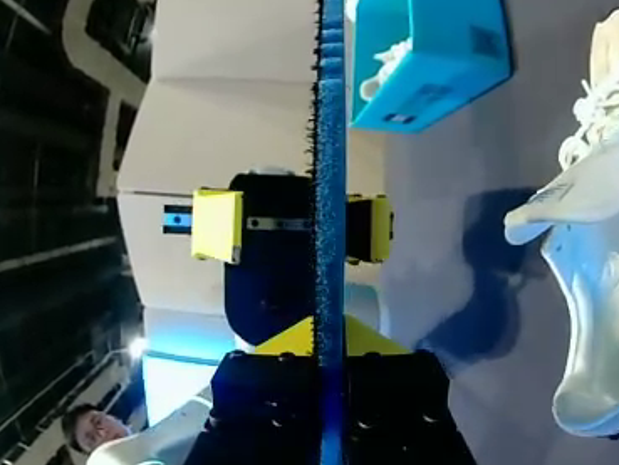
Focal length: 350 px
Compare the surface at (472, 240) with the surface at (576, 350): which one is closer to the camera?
the surface at (576, 350)
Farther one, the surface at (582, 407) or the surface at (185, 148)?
the surface at (185, 148)
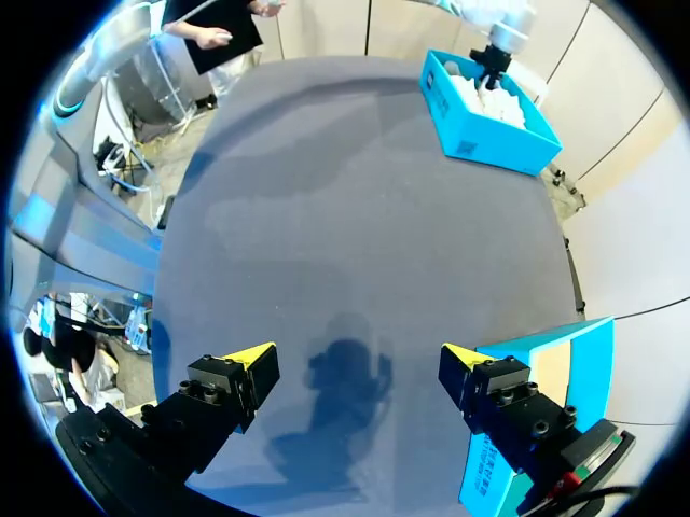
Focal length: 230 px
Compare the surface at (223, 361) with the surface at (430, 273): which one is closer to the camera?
the surface at (223, 361)
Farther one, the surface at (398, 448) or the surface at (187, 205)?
the surface at (187, 205)
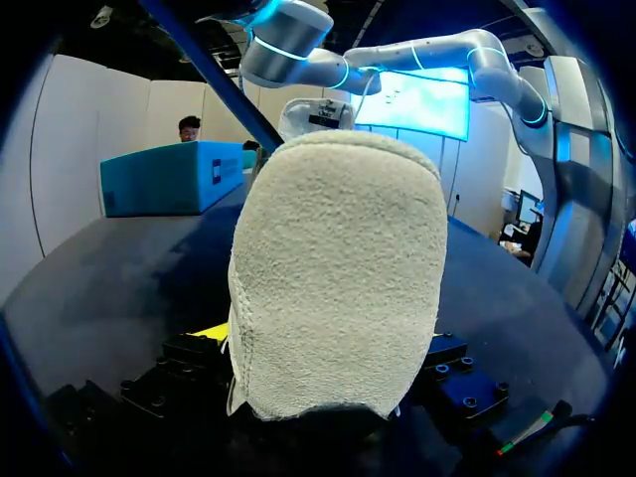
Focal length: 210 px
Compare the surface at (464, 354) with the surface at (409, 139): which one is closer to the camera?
the surface at (464, 354)
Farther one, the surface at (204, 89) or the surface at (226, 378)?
the surface at (204, 89)
